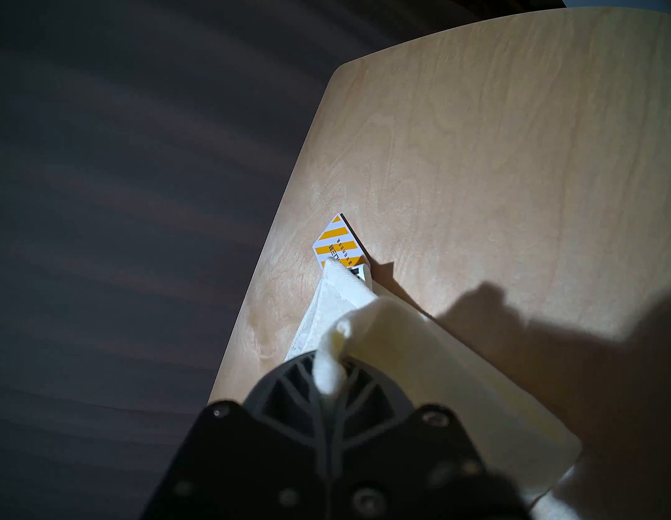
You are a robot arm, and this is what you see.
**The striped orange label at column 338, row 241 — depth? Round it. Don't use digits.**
twenty-five centimetres

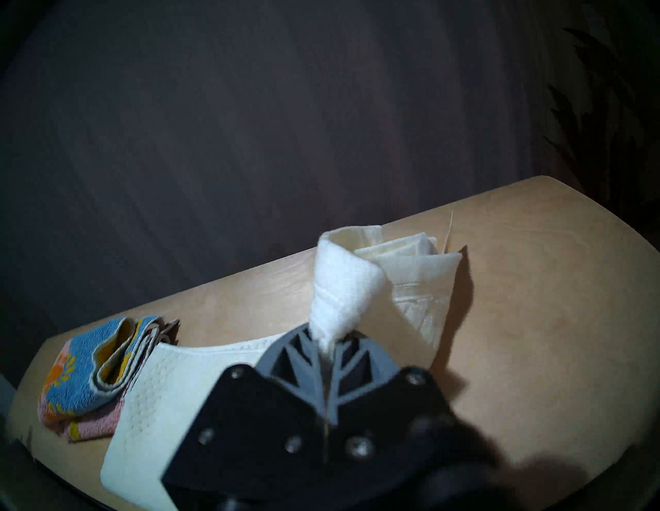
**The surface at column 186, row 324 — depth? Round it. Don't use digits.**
thirty-four centimetres

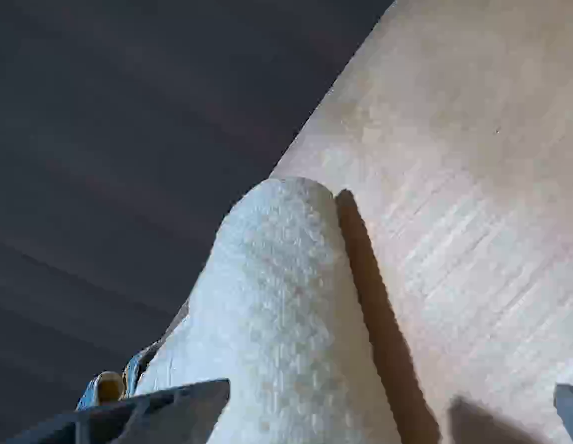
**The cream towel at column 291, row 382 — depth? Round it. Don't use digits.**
fifteen centimetres

